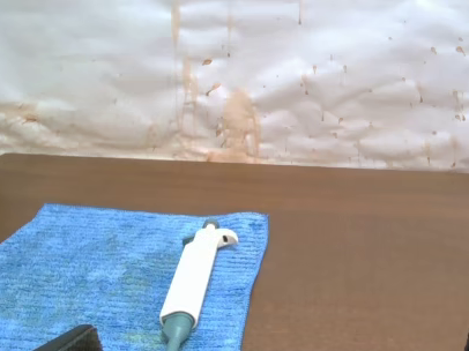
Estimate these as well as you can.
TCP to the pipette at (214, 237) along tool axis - 261 millimeters.
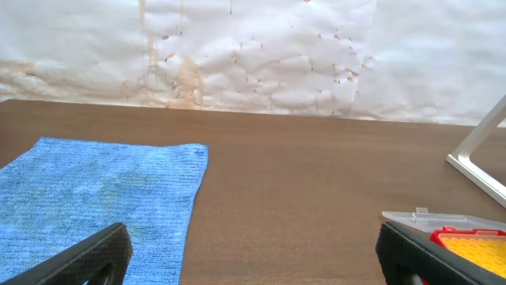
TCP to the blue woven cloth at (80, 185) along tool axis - 204 millimeters.
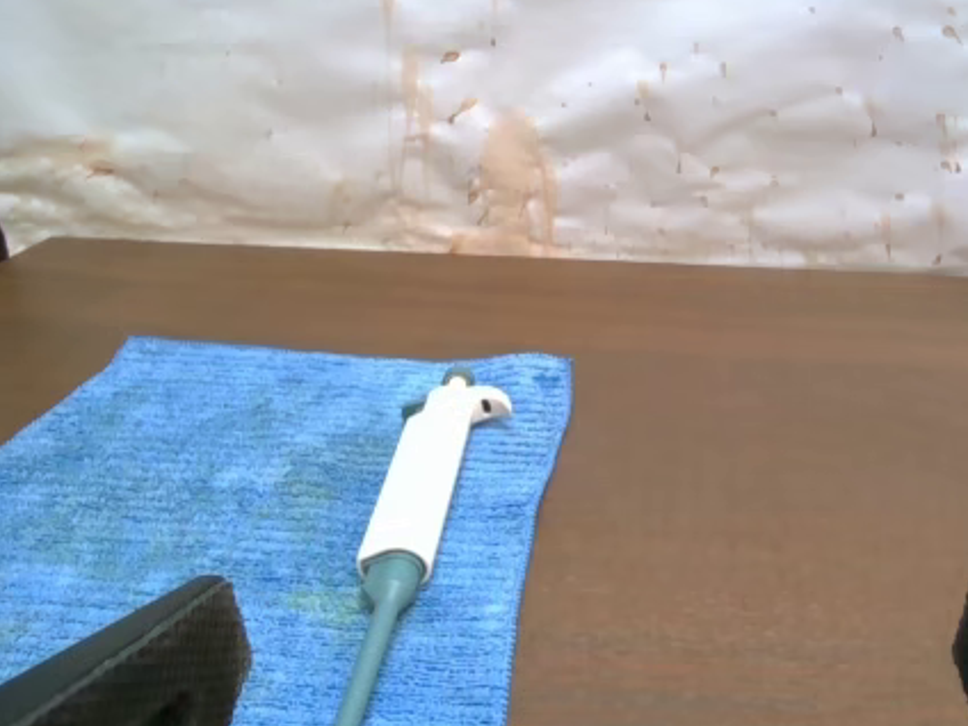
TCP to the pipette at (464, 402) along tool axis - 261 millimeters.
